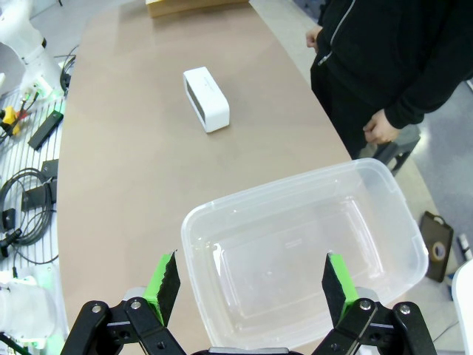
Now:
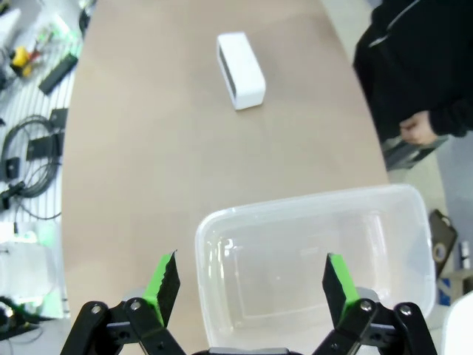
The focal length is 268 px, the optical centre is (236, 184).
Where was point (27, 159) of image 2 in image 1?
[22, 209]
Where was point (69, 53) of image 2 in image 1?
[54, 111]
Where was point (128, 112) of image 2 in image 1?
[113, 149]
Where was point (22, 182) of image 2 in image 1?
[18, 229]
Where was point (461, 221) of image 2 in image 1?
[453, 216]
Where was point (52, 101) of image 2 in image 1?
[42, 155]
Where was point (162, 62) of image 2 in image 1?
[139, 104]
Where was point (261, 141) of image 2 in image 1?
[234, 156]
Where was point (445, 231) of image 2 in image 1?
[440, 230]
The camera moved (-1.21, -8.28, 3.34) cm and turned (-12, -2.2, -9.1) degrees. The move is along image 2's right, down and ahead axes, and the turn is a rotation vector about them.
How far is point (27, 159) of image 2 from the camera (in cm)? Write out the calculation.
Match in image 1: (22, 209)
Lens distortion: too large to triangulate
Estimated depth ≈ 57.1 cm
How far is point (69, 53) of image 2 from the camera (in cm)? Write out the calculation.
Match in image 1: (54, 111)
Lens distortion: too large to triangulate
Estimated depth ≈ 65.0 cm
